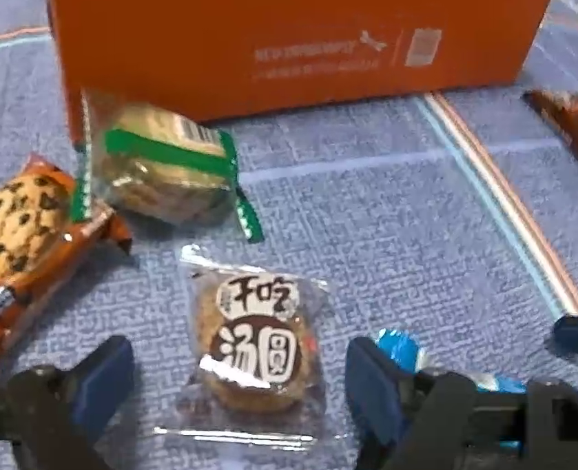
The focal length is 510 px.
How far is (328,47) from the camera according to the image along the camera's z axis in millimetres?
234

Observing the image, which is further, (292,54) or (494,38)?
(494,38)

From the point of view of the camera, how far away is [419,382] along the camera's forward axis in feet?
0.348

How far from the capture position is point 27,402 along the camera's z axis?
83 millimetres

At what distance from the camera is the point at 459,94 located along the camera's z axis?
0.979 feet

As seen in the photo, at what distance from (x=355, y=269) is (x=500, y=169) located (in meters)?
0.114

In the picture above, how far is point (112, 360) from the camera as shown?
0.404ft

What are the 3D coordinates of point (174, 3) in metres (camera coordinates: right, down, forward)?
(-0.045, -0.093, 0.187)

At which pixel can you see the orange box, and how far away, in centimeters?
(291, 18), 21.3 centimeters

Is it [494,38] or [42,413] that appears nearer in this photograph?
[42,413]

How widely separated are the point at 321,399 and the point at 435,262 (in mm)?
80

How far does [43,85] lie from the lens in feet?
0.836

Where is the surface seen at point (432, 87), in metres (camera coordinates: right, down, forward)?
(0.086, -0.086, 0.287)

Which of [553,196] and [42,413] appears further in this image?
[553,196]

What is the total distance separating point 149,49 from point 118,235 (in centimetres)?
8.1

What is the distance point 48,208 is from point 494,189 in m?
0.205

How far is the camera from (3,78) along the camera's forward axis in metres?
0.255

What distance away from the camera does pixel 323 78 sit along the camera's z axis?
0.249 meters
